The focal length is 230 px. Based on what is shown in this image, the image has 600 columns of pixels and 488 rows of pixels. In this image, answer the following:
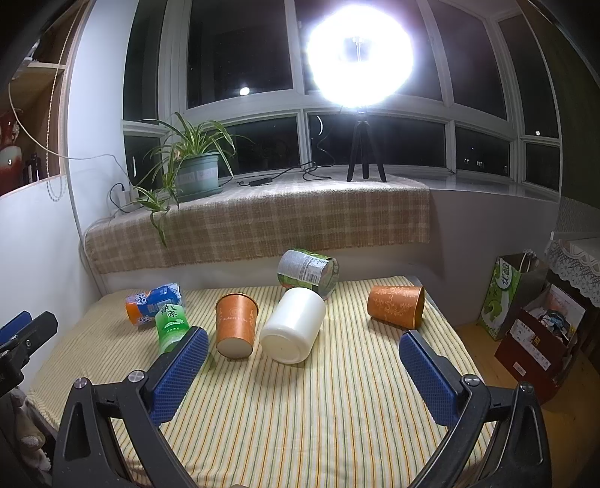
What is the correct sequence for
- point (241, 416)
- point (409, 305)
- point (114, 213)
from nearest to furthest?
1. point (241, 416)
2. point (409, 305)
3. point (114, 213)

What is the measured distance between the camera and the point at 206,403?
0.239m

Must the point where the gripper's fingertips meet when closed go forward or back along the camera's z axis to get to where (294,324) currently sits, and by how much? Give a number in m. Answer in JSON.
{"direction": "forward", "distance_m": 0.157}

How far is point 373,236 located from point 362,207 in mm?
71

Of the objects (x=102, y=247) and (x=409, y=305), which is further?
(x=102, y=247)

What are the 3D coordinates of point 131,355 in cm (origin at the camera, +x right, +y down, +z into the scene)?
(-30.6, 17.2, 30.6)

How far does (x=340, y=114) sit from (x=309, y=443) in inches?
51.29

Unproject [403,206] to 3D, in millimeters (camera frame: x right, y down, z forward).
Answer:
(220, -116, 451)

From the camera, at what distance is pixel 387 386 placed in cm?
24.7

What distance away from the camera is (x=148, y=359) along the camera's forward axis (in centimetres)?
30.1

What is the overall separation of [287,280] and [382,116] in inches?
44.63

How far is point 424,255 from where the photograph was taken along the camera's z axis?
1.668 ft

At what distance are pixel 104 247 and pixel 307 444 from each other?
2.166 feet

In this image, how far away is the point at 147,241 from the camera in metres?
0.470

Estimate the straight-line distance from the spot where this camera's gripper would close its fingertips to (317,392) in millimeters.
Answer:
181

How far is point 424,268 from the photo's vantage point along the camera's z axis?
1.716 ft

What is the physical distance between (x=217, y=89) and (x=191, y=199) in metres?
0.900

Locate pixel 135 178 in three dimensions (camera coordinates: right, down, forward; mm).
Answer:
(-714, -352, 765)

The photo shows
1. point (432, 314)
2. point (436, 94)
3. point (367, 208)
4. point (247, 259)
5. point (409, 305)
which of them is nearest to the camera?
point (409, 305)

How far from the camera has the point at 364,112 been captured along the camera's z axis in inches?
18.44

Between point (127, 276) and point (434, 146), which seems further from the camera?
point (434, 146)

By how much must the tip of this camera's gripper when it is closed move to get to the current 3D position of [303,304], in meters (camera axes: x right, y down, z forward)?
(0.003, 0.025, 0.191)

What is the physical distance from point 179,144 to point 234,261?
0.354 m

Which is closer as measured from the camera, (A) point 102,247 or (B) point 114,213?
(A) point 102,247

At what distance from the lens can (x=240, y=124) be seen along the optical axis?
105.1 cm

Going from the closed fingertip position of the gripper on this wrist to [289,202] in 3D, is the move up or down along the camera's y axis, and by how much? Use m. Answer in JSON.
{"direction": "up", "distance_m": 0.152}

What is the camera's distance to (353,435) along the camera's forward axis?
0.194 meters
